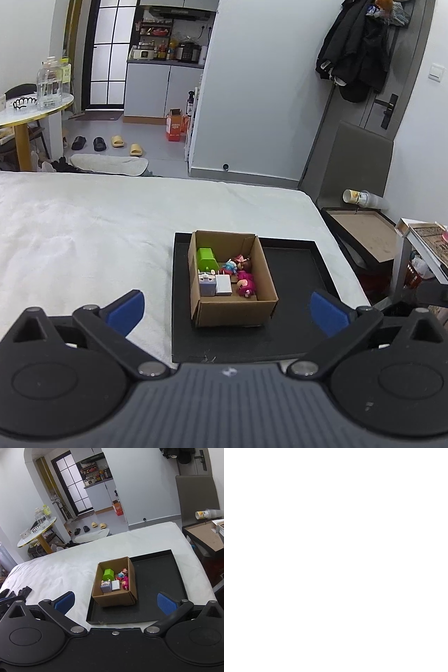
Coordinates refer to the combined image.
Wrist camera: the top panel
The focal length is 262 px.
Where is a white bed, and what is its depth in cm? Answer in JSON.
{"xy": [66, 227], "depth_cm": 62.3}
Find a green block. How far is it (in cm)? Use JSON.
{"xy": [206, 258], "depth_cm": 56.0}
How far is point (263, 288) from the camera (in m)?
0.518
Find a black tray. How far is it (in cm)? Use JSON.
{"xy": [301, 276], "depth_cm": 65.1}
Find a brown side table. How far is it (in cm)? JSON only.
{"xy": [367, 234], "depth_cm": 92.5}
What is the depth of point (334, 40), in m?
1.111
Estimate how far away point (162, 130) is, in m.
2.512
